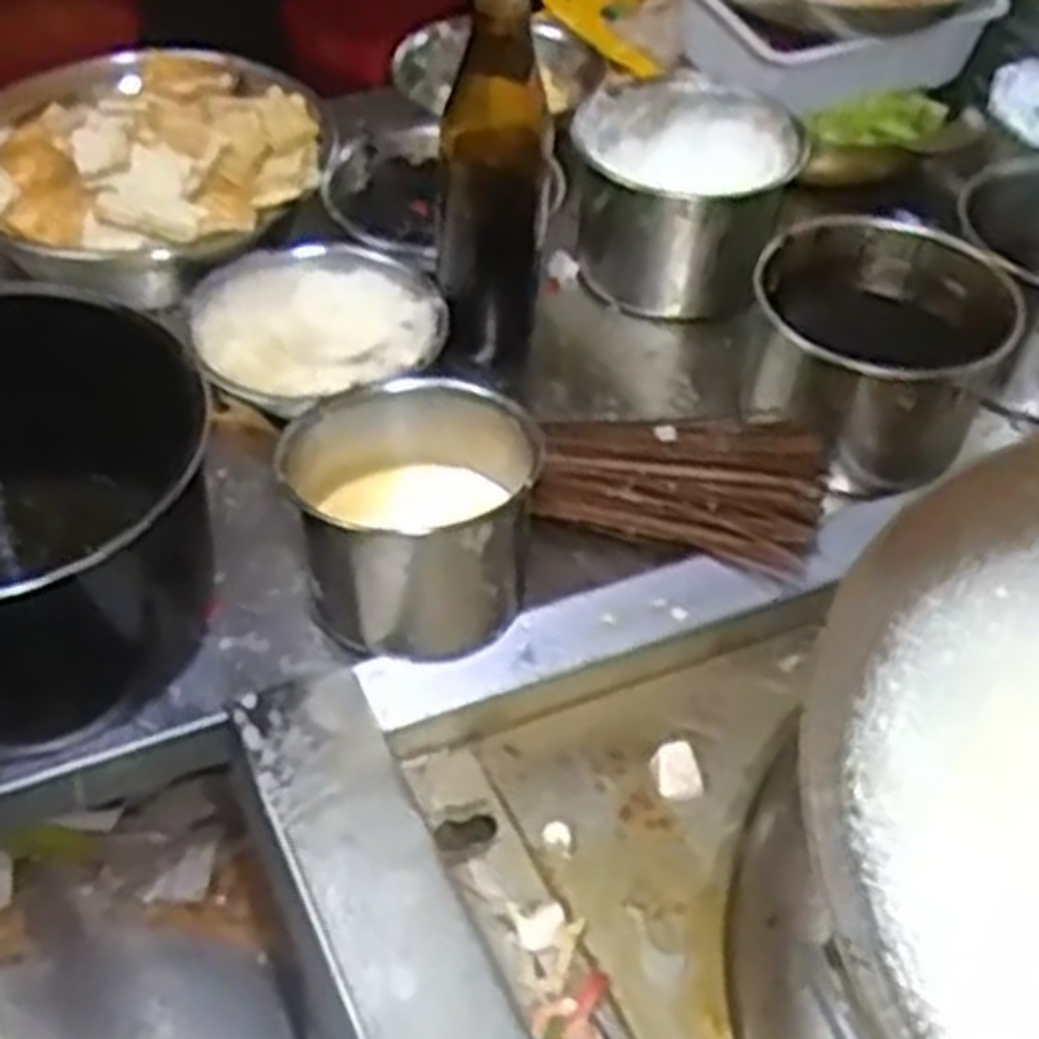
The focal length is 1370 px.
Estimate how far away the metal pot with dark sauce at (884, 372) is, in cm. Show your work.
Endpoints: (758, 338), (1022, 338)
True size: about 16.3 cm
Apparent size = 1022 - 758 = 264 px
Depth = focal length * true size / apparent size = 1370 * 16.3 / 264 = 84.6 cm
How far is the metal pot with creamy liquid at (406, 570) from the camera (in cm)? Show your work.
Endpoints: (408, 376), (408, 659)
True size: about 15.6 cm
Apparent size = 659 - 376 = 283 px
Depth = focal length * true size / apparent size = 1370 * 15.6 / 283 = 75.5 cm
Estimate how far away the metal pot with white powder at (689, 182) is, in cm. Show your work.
Endpoints: (689, 73), (689, 321)
True size: about 17.6 cm
Apparent size = 321 - 73 = 248 px
Depth = focal length * true size / apparent size = 1370 * 17.6 / 248 = 97.2 cm
